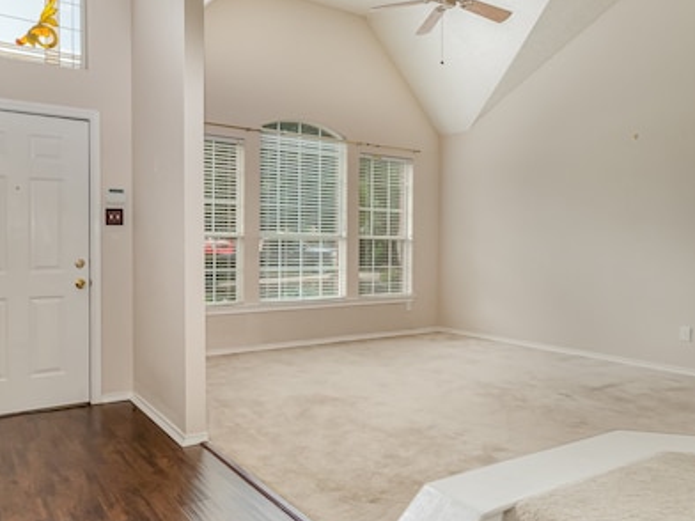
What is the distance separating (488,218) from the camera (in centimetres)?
701

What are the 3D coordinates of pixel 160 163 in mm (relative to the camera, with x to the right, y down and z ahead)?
(-1229, -632, 3405)

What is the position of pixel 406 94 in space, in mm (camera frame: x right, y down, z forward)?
(761, -2202, 7235)

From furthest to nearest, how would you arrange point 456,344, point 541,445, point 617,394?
point 456,344
point 617,394
point 541,445

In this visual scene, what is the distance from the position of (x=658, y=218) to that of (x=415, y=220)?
112 inches

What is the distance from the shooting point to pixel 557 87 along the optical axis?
615cm

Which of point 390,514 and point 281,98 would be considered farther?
point 281,98

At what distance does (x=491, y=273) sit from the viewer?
6976 mm

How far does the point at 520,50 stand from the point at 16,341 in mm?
5457

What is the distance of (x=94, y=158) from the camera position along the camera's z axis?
12.2ft

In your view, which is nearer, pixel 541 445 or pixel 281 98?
pixel 541 445

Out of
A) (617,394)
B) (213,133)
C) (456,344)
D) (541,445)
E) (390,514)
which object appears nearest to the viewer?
(390,514)

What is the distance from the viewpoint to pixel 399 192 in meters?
7.31

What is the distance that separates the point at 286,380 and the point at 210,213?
205cm

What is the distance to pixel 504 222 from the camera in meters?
6.81

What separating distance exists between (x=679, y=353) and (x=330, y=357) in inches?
129

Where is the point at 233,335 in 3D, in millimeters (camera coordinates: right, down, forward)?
(-1267, 825, 5786)

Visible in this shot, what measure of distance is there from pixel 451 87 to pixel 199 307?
4896 mm

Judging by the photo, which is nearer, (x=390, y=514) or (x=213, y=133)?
(x=390, y=514)

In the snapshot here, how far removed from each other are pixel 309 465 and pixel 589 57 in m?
5.14

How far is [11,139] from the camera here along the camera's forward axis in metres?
3.43

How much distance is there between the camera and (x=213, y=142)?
5627 mm

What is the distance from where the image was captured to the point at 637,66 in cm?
550
